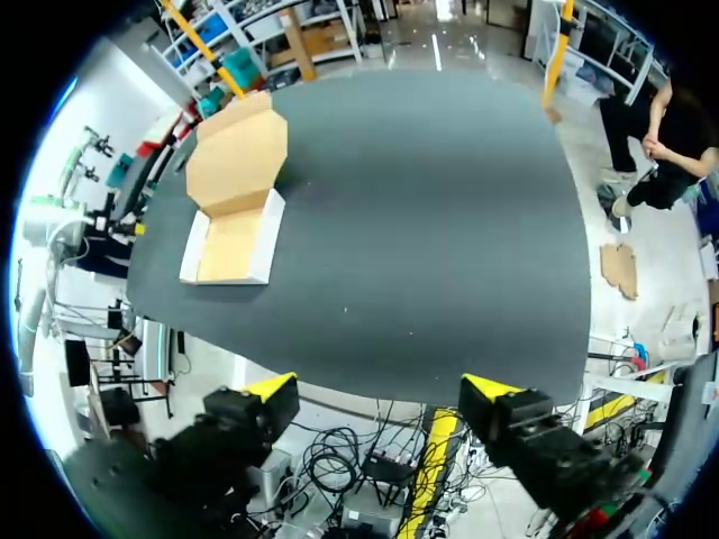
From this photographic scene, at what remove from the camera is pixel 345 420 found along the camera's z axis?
88.7 cm

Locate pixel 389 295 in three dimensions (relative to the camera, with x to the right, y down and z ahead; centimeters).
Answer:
(1.6, 1.0, 29.0)

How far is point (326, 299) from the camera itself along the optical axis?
30.4cm

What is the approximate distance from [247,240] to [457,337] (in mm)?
353

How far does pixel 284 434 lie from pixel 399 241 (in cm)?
107.8

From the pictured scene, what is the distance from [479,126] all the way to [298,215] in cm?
35.8

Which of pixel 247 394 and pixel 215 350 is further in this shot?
pixel 215 350

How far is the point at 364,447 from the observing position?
0.842 m

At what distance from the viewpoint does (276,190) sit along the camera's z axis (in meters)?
0.366

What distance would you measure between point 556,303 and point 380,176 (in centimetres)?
31.3

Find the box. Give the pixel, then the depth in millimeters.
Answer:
(230, 203), 340 millimeters

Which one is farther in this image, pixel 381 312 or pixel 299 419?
pixel 299 419

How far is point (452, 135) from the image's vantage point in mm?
328

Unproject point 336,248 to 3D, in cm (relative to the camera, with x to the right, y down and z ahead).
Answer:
(-5.4, -5.4, 31.7)

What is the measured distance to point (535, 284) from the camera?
0.257 metres

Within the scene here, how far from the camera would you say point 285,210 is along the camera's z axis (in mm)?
350

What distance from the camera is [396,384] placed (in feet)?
0.874

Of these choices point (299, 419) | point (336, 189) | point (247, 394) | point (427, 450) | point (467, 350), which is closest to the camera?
point (247, 394)
